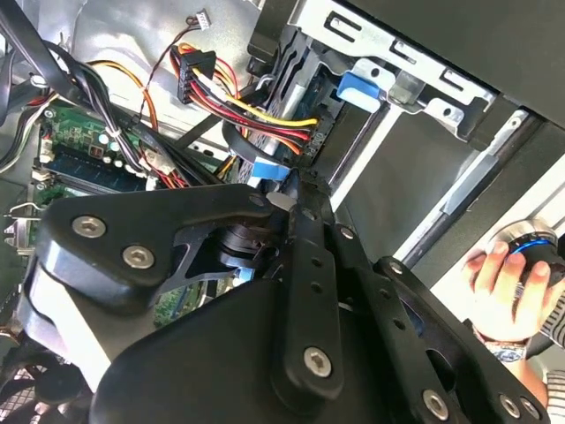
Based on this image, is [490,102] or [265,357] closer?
[265,357]

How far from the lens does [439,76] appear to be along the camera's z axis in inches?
4.86

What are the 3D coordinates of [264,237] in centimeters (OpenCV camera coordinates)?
(-0.5, 0.9, 11.3)

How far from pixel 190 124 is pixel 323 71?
18.5 centimetres

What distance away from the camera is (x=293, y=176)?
14.7 cm

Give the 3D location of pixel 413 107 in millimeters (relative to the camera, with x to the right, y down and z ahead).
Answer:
(55, -43, 144)

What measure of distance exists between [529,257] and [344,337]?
378mm

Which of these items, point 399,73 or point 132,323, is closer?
point 132,323

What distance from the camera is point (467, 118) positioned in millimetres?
140

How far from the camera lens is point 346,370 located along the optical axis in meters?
0.07

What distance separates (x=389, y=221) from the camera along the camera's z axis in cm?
23.0

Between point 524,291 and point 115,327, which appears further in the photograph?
point 524,291

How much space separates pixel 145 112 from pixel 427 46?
0.24 meters

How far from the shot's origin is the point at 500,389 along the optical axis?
0.267 ft

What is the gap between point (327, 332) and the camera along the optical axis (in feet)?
0.23

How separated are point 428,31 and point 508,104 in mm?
46

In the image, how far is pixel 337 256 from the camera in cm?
11.3

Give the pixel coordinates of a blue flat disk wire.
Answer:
(269, 172)
